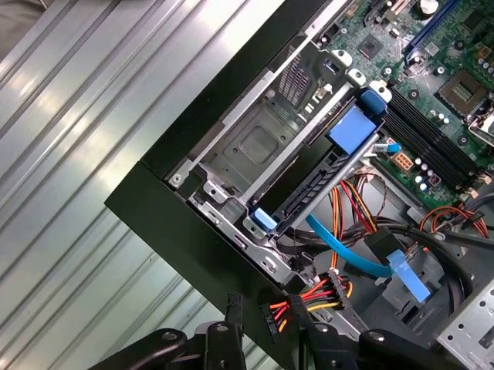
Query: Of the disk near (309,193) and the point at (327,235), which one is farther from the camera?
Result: The point at (327,235).
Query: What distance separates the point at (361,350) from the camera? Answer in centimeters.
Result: About 10.7 cm.
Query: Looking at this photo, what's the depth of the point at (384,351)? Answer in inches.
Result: About 3.9 in.
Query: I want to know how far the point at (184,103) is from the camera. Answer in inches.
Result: About 14.3 in.
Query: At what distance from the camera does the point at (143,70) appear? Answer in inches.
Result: About 14.3 in.
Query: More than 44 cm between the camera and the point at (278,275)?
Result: No.
